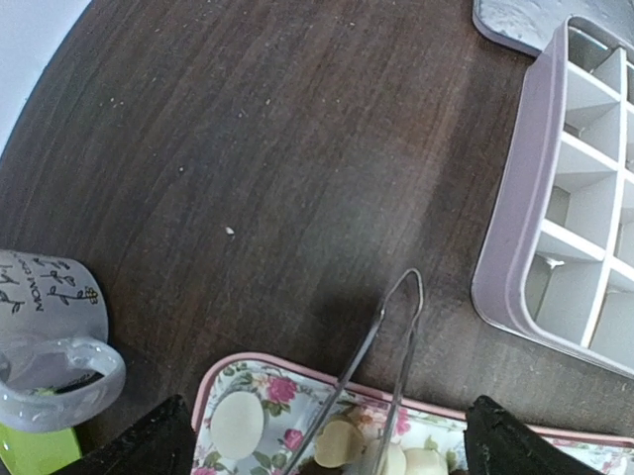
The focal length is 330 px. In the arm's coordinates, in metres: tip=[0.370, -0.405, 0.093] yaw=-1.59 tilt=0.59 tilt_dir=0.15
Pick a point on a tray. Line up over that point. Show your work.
Tray: at (291, 390)
Spot straight below the gripper: (343, 371)
Gap right in the image ≈ -0.027 m
Gap up in the image ≈ -0.012 m
Image right, in the arm's axes = (cos(yaw), sin(yaw)) = (cos(-1.59), sin(-1.59)) = (-0.019, -1.000)
Image up, in the arm's axes = (-sin(yaw), cos(yaw)) = (1.000, -0.019)
Move = gap right × image right + gap up × image up = -0.027 × (-0.019, -1.000) + (-0.012) × (1.000, -0.019) = (-0.011, 0.027) m
Target = tip + move = (0.370, -0.405) + (-0.011, 0.027) = (0.359, -0.378) m
Length of the move = √((-0.011)² + 0.027²) = 0.029 m
Already lined up (within 0.02 m)? 0.029 ≥ 0.02, so no
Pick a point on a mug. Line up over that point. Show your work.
Mug: at (53, 314)
Spot straight below the gripper: (343, 371)
Gap right in the image ≈ -0.147 m
Gap up in the image ≈ 0.022 m
Image right, in the arm's axes = (cos(yaw), sin(yaw)) = (cos(-1.59), sin(-1.59)) = (-0.019, -1.000)
Image up, in the arm's axes = (-sin(yaw), cos(yaw)) = (1.000, -0.019)
Move = gap right × image right + gap up × image up = -0.147 × (-0.019, -1.000) + 0.022 × (1.000, -0.019) = (0.025, 0.147) m
Target = tip + move = (0.370, -0.405) + (0.025, 0.147) = (0.395, -0.258) m
Length of the move = √(0.025² + 0.147²) = 0.149 m
Already lined up (within 0.02 m)? 0.149 ≥ 0.02, so no
